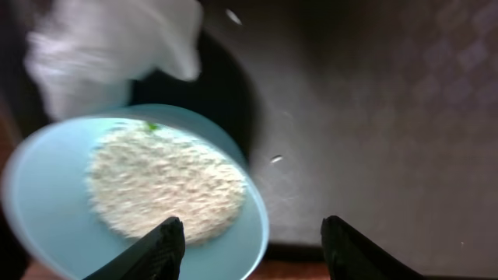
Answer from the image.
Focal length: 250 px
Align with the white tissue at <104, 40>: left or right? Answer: Left.
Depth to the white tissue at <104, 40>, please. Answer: 9.1 centimeters.
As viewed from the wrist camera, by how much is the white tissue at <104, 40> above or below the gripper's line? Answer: Up: 6.5 centimeters.
